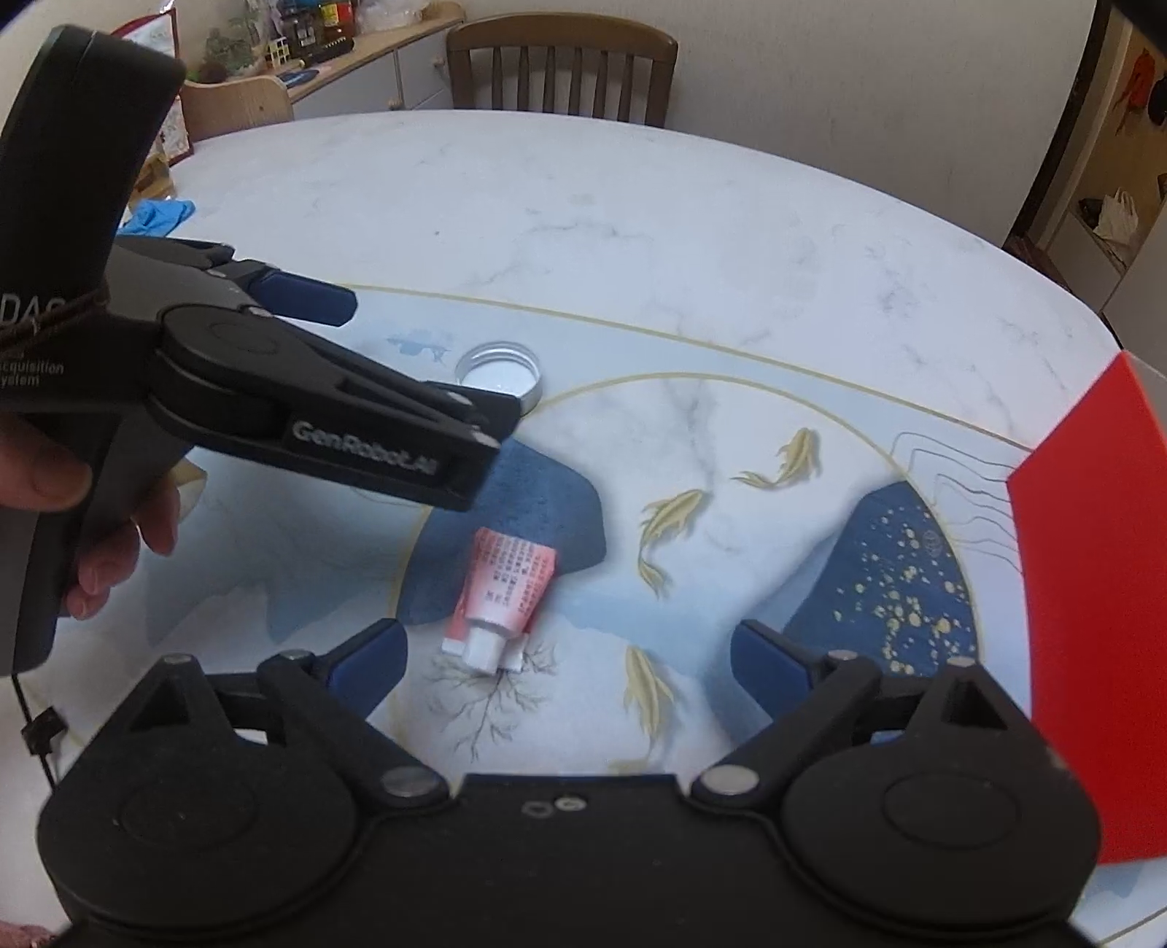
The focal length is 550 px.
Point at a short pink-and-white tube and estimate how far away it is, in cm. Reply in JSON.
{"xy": [504, 596], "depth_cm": 17.1}
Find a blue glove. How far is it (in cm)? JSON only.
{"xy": [157, 216], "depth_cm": 36.3}
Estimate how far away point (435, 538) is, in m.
0.211
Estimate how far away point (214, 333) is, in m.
0.096
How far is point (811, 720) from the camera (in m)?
0.069
